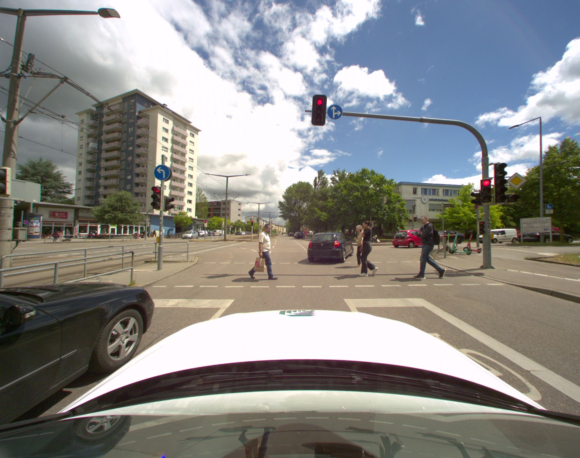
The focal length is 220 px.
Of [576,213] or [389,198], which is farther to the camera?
[389,198]

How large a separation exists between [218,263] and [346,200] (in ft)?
99.5

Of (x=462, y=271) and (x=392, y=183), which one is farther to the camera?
(x=392, y=183)

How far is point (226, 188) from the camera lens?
3187cm

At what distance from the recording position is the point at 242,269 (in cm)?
844

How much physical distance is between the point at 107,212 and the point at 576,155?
61.4 m

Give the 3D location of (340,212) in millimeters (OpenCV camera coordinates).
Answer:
(7894, -2525, 37318)

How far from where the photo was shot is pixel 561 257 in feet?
37.3

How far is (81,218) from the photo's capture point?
43303 mm

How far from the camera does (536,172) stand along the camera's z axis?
18.7m

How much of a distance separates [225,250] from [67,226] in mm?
45953

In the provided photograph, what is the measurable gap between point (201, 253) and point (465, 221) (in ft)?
143

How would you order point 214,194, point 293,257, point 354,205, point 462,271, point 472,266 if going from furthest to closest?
point 354,205 > point 214,194 > point 293,257 > point 472,266 > point 462,271

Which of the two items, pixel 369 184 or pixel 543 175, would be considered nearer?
pixel 543 175

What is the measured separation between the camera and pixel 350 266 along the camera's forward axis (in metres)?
8.67

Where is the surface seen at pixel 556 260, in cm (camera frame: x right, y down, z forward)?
(1332, 164, 1100)

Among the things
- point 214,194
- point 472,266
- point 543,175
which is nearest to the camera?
point 472,266

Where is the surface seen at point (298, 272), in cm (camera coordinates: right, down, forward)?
(16, 156, 777)

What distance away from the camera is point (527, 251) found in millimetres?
13373

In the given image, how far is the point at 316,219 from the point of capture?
154 ft

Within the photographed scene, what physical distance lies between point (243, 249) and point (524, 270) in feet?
50.8

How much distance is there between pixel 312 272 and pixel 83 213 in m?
56.3

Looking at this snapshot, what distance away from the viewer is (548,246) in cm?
1514
